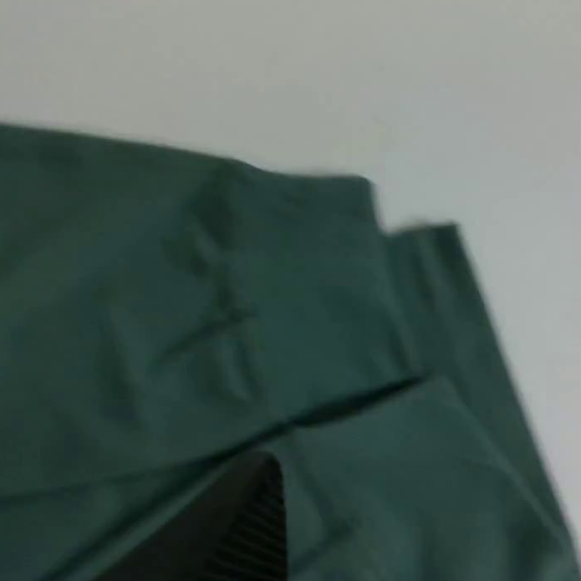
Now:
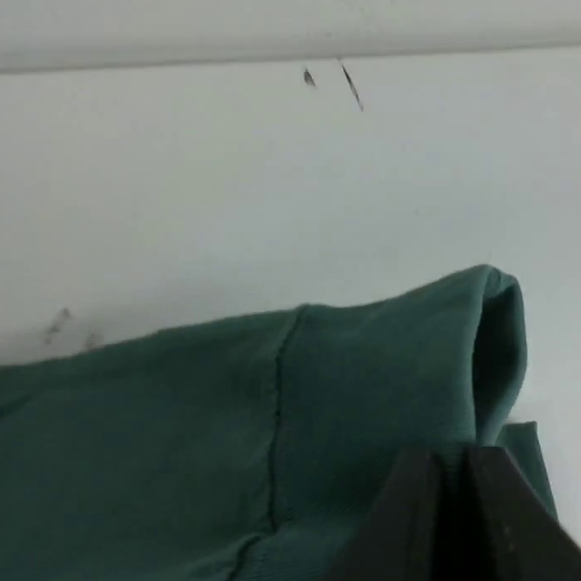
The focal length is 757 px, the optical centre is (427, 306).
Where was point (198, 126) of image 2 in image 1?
out of view
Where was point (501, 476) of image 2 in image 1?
on the gripper
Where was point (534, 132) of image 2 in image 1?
out of view
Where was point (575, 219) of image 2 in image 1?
[522, 66]
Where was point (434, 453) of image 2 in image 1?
on the gripper
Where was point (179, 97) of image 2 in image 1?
out of view
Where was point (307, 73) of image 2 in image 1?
out of view
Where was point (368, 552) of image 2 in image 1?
on the gripper
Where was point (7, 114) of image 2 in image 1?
out of view
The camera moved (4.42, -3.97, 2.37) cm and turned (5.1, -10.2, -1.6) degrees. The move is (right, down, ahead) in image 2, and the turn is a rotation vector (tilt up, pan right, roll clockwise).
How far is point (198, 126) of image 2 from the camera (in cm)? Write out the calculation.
Match in image 1: out of view, so can't triangulate
Depth by eye ≈ 32.5 cm
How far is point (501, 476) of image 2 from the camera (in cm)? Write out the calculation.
Match in image 1: it moves with the camera, so can't triangulate
Depth by eye ≈ 10.3 cm
